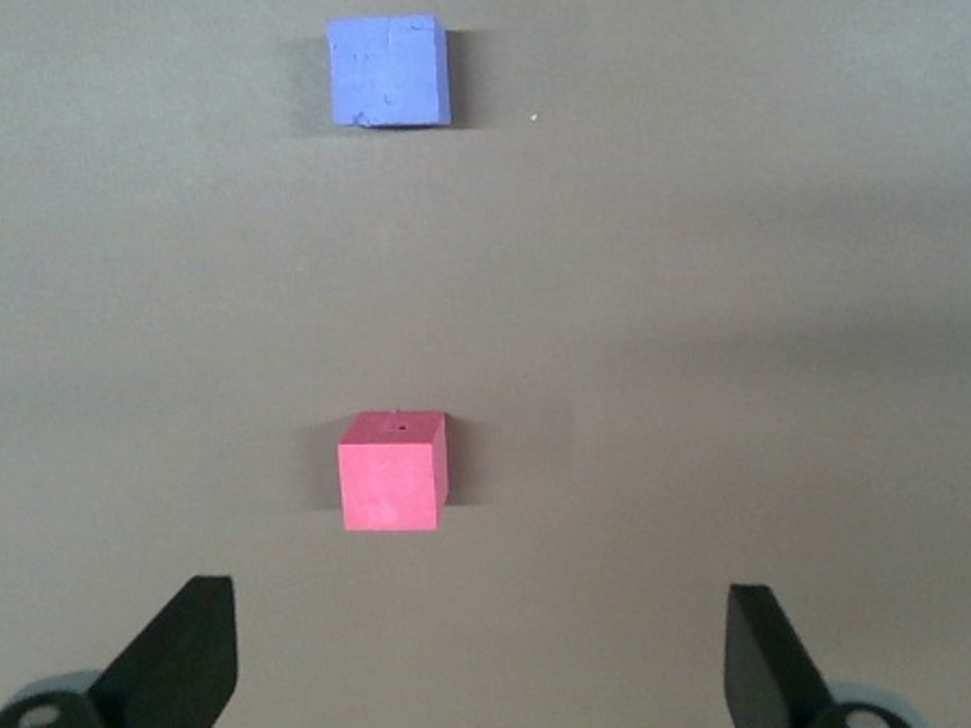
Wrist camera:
### Suppose a hand presses on the camera-view right side of the red block at (392,452) and shoves it sideways; will the red block at (392,452) go toward the gripper or away from the gripper?
Away from the gripper

### Starting a slow upward pan at the bottom of the picture, which would a viewer see before the other: the purple block at (387,59) or the red block at (392,452)?
The red block

